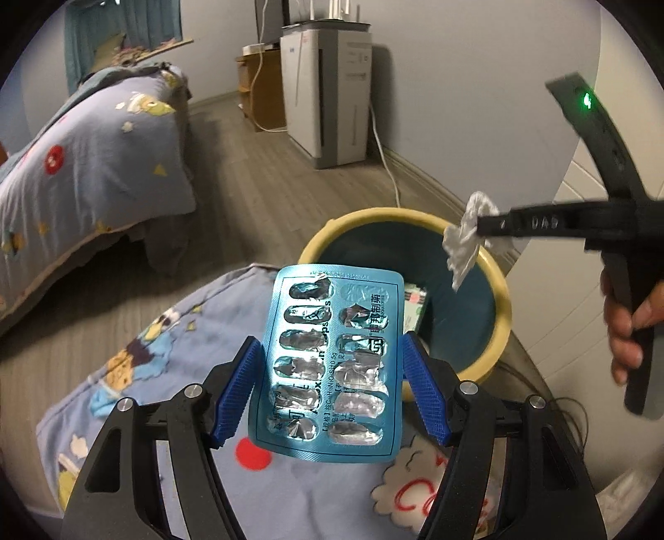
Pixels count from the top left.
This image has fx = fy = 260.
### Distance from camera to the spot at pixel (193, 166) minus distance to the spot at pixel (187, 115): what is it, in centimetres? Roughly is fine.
About -47 centimetres

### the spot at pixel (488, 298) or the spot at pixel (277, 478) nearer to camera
The spot at pixel (277, 478)

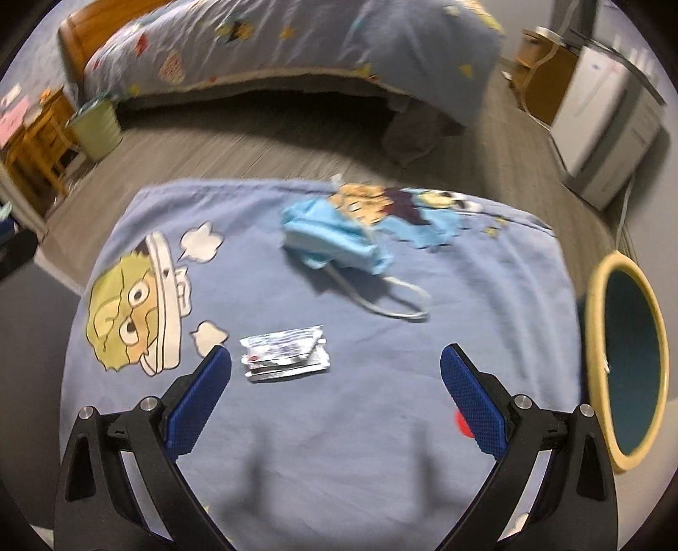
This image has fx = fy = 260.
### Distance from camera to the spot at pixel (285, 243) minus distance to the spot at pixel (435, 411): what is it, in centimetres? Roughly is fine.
About 6 centimetres

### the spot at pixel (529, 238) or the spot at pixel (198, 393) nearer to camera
The spot at pixel (198, 393)

